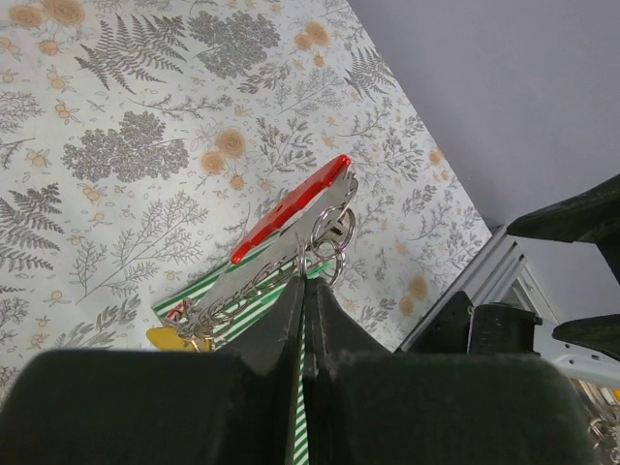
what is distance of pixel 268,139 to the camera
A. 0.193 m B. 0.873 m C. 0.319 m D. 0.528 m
D. 0.528 m
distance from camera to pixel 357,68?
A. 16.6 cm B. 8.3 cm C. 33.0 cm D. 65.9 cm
D. 65.9 cm
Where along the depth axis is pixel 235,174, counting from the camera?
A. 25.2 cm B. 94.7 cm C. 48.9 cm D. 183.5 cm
C. 48.9 cm
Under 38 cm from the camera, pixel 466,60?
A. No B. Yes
A. No
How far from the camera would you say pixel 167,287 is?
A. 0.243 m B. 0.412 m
B. 0.412 m
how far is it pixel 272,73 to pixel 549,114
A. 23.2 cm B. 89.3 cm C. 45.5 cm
C. 45.5 cm
